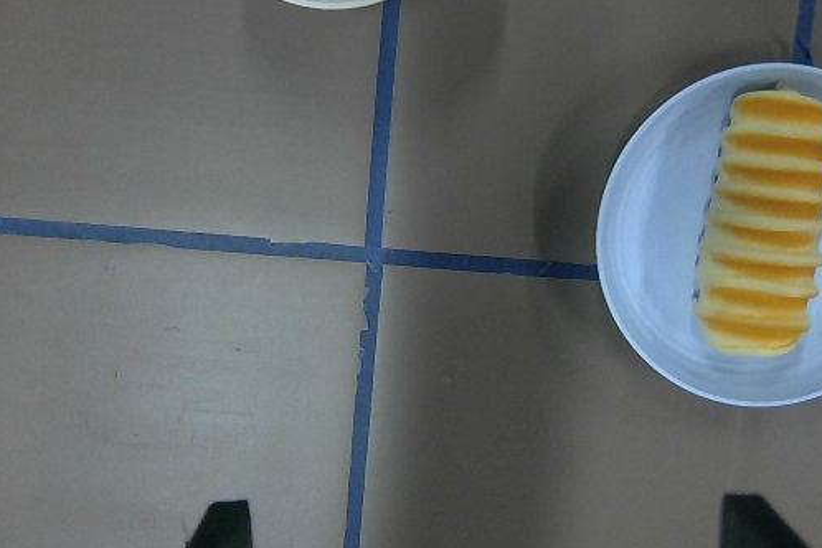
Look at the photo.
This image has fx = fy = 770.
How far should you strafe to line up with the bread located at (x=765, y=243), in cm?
17.6 centimetres right
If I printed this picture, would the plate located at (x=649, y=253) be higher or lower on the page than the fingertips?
higher
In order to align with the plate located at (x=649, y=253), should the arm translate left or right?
right
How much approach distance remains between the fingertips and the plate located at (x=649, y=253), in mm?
312 millimetres
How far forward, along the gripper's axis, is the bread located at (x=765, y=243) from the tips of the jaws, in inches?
10.7 inches
